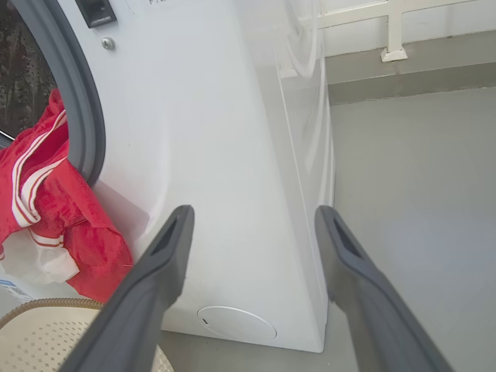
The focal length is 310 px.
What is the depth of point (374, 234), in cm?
51.1
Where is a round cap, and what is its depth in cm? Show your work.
Position in the image: (237, 322)
Edge pixels: (197, 316), (276, 332)
Apparent size = sqrt((276 - 197)^2 + (332 - 316)^2) = 81 px
Real size ≈ 9.9 cm
Distance = focal length * real size / apparent size = 310 * 9.9 / 81 = 37.9 cm
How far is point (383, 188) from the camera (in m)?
0.58
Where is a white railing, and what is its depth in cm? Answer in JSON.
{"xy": [394, 3], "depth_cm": 72.7}
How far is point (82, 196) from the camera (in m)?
0.27
